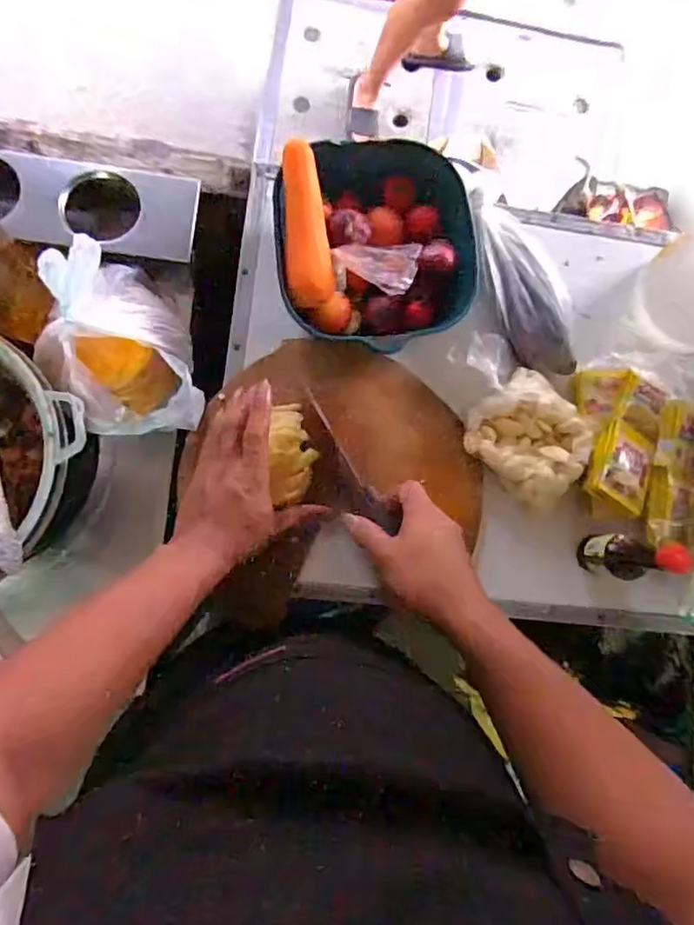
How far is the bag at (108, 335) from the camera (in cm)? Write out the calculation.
Edges: (93, 238), (93, 433)
True size ≈ 19.5 cm
Size in the image = 433 − 238 = 195 px
Focal length ≈ 600 px
Depth = focal length × true size ÷ size in the image = 600 × 19.5 ÷ 195 = 60.0 cm
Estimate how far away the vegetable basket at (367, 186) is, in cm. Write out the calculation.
Edges: (385, 139), (385, 353)
True size ≈ 22.5 cm
Size in the image = 353 − 139 = 214 px
Depth = focal length × true size ÷ size in the image = 600 × 22.5 ÷ 214 = 63.1 cm
